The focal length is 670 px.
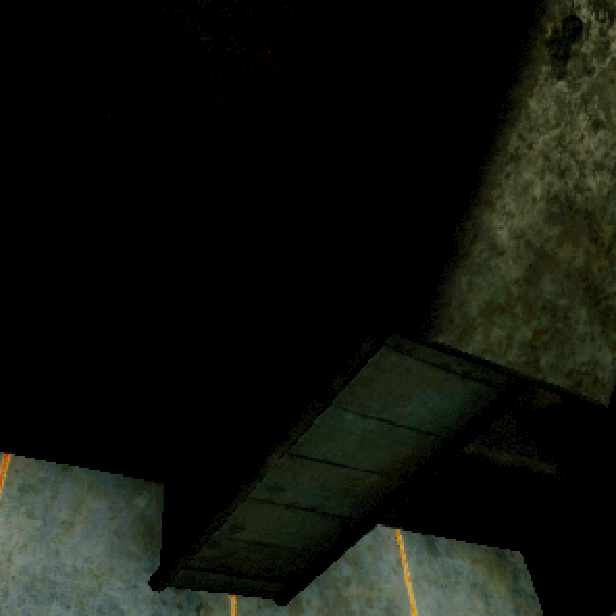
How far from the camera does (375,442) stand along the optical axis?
8.10 feet

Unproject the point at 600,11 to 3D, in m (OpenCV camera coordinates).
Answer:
(0.82, -0.82, 1.81)

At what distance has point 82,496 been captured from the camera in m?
3.17

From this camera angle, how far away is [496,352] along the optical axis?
6.04 ft

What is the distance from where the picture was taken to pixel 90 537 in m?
3.06

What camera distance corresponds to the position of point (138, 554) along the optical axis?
10.2 ft

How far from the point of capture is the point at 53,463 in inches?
127

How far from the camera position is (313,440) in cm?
242

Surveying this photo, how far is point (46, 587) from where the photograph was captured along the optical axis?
9.25 ft

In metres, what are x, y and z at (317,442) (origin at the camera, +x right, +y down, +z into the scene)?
(0.04, 0.49, 2.43)

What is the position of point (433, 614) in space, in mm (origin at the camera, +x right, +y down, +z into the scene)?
(727, 1747, 3743)

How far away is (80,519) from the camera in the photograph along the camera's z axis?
3.09 meters
